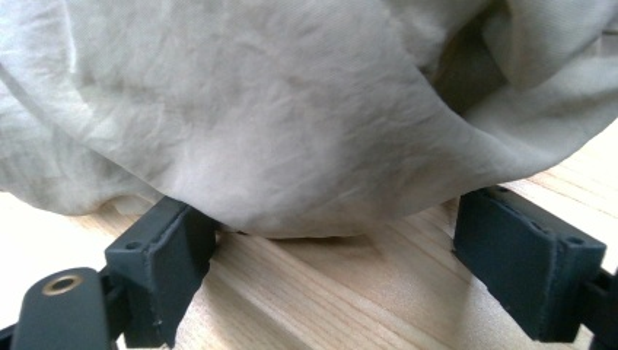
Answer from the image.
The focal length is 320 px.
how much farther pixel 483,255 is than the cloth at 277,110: 2 centimeters.
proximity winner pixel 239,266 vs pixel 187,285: Pixel 187,285.
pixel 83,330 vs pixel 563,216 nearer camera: Pixel 83,330.
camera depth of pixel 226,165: 7 centimeters.
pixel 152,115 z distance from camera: 6 centimeters.
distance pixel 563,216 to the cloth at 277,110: 11 centimeters.
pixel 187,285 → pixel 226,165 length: 3 centimeters.
